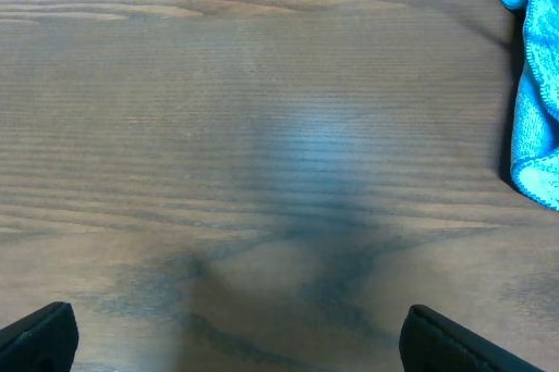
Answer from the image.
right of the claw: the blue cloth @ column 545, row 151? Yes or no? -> yes
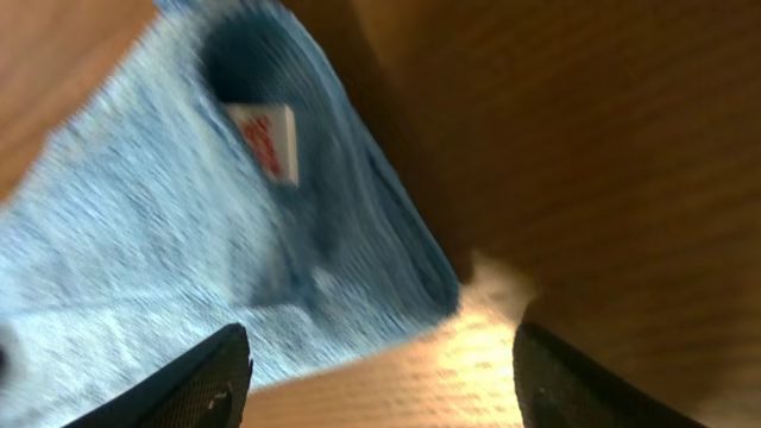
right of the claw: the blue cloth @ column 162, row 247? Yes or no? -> no
